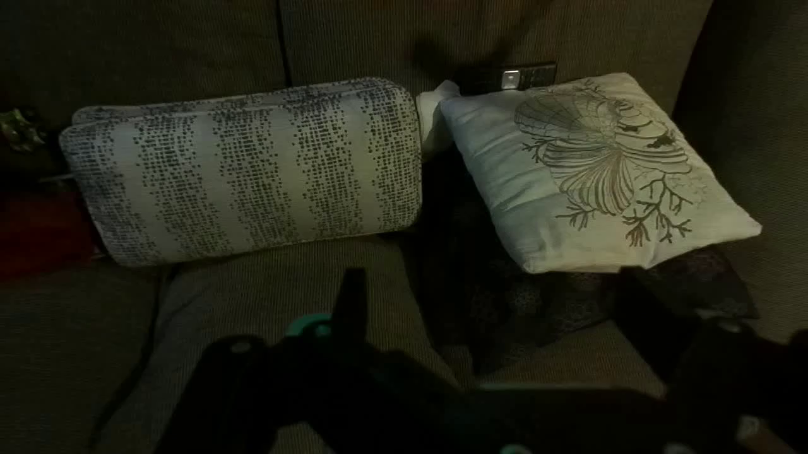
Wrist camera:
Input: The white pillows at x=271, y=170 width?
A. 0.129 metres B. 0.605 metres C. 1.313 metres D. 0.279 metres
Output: D
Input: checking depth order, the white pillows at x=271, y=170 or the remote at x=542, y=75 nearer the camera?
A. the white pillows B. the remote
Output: A
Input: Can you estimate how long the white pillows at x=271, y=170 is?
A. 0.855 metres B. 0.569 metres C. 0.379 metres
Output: B
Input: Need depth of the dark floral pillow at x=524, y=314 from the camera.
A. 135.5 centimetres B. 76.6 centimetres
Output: B
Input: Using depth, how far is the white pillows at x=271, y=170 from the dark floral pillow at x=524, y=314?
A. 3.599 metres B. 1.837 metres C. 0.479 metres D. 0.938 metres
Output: C
